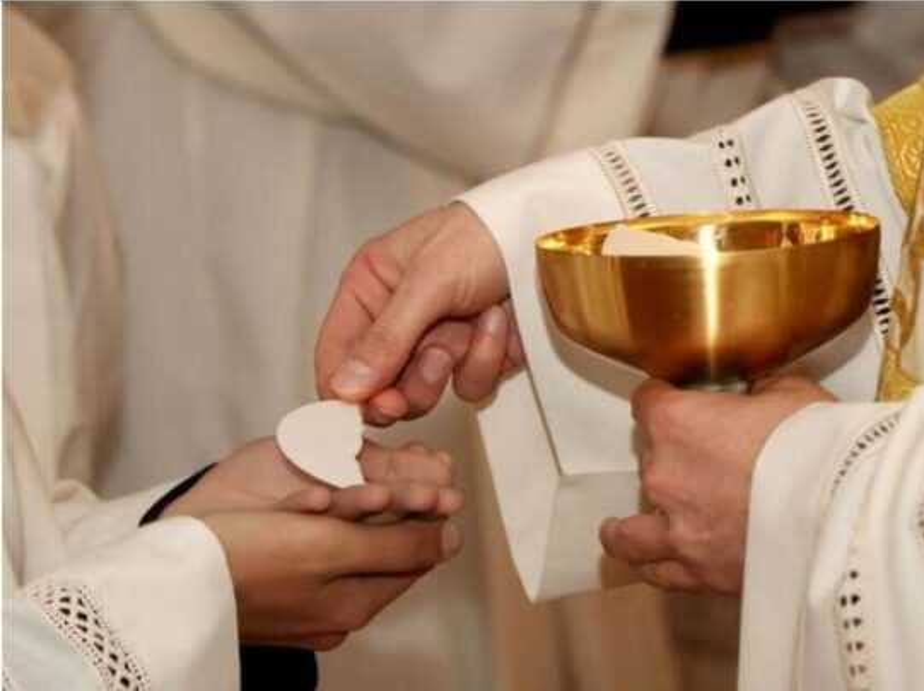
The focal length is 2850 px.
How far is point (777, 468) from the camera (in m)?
1.260
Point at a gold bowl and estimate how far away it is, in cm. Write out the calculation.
Position in the image: (714, 292)
Opposite edges: (550, 306), (875, 272)
Size in the image = sqrt((875 - 550)^2 + (306 - 272)^2) = 327 px
Actual size: about 14.8 cm
Distance = focal length * actual size / size in the image = 2850 * 14.8 / 327 = 129.0 cm
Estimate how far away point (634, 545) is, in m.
1.364
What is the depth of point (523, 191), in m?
1.500
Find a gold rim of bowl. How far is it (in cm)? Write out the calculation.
Position in the image: (714, 222)
Opposite edges: (537, 243), (878, 222)
Size in the image = sqrt((878 - 537)^2 + (243 - 222)^2) = 342 px
Actual size: about 16.5 cm
Distance = focal length * actual size / size in the image = 2850 * 16.5 / 342 = 137.5 cm
